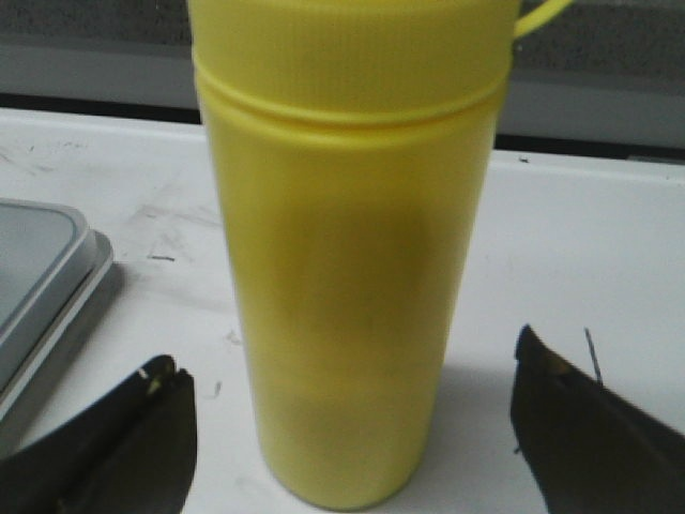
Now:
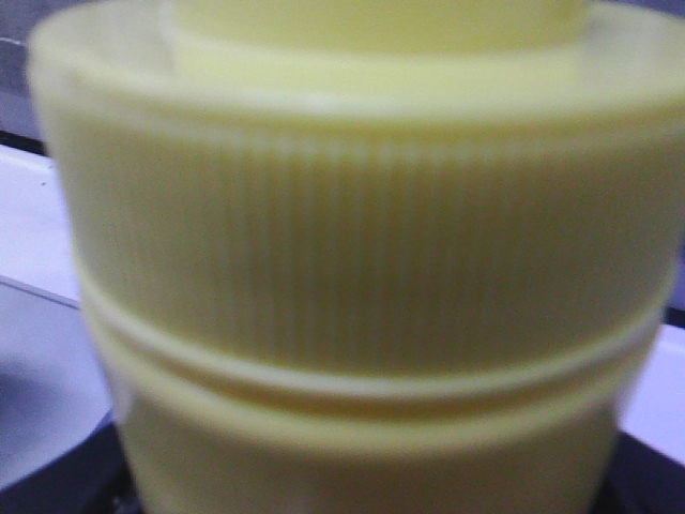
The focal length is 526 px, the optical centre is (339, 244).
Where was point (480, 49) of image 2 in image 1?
out of view
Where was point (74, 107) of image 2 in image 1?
out of view
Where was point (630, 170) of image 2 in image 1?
out of view
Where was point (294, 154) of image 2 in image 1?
out of view
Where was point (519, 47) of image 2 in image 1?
out of view
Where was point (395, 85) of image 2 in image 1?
out of view
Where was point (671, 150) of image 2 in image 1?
out of view
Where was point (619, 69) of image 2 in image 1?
out of view
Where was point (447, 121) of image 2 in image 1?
out of view
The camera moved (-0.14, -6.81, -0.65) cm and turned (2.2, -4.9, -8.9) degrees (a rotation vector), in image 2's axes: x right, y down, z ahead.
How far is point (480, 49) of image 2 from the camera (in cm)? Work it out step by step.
Same point in image 1: out of view, so can't triangulate
Depth ≈ 16.7 cm
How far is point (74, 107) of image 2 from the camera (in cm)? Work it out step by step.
Same point in image 1: out of view, so can't triangulate
Depth ≈ 12.9 cm
